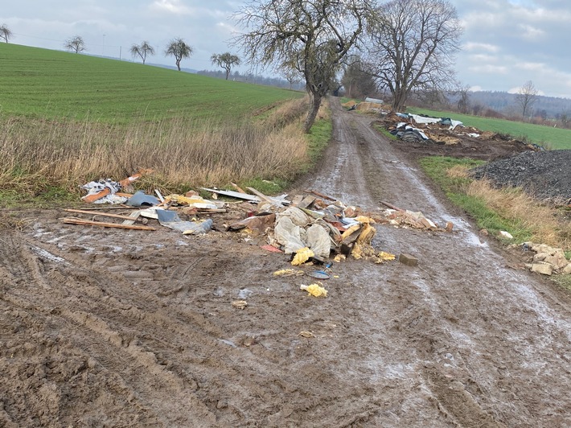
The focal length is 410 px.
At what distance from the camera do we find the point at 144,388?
3.19 meters

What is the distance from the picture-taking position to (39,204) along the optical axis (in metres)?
7.55

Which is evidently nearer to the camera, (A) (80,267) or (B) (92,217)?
(A) (80,267)

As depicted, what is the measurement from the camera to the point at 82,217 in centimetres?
727

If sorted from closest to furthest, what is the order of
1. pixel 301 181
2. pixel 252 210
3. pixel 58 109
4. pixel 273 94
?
pixel 252 210, pixel 301 181, pixel 58 109, pixel 273 94

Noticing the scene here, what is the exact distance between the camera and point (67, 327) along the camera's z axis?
3.76 m

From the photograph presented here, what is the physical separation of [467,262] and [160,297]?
5633 mm

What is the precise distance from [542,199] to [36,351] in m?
14.1

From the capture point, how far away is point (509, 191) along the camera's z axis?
44.1 ft

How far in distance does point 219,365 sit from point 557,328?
4569 millimetres

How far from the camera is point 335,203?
1043cm

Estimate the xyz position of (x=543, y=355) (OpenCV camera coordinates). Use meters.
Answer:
(2.95, 1.63, 4.73)

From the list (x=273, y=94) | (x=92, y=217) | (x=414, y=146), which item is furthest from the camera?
(x=273, y=94)

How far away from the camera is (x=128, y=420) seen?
2.87 m

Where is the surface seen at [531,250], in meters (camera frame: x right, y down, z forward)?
(5.08, 0.75, 8.52)

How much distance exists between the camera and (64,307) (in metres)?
4.08

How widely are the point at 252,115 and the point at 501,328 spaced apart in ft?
95.1

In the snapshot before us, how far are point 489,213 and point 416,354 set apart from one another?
8.18 meters

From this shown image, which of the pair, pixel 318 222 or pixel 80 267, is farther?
pixel 318 222

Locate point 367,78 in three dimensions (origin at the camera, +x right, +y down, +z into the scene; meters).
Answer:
(14.35, -23.82, 72.69)

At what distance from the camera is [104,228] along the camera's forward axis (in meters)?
6.89

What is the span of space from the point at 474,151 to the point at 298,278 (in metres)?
23.0

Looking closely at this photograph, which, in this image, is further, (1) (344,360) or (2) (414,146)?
(2) (414,146)
